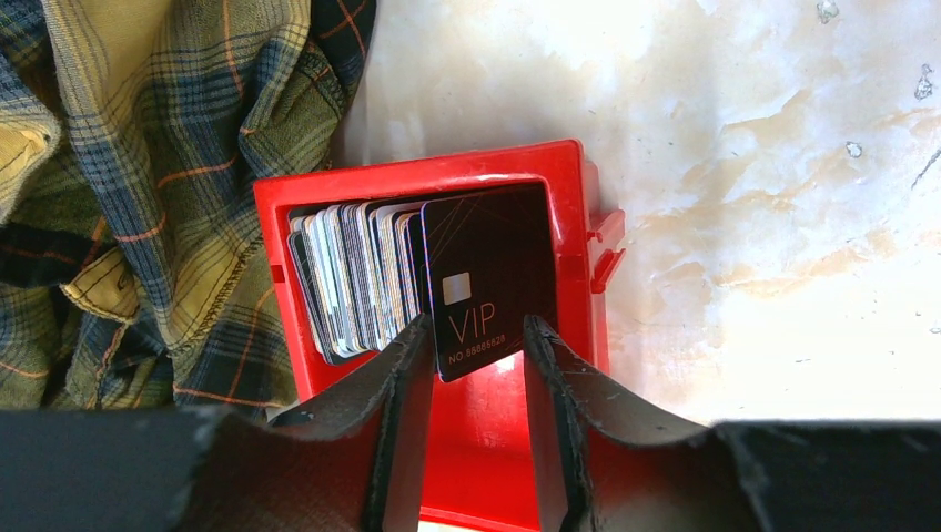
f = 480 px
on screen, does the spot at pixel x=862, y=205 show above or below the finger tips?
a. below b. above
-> b.
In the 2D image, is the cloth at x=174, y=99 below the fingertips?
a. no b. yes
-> a.
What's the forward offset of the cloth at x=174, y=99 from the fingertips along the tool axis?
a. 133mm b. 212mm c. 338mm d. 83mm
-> d.
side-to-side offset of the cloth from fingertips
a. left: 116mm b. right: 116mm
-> a.
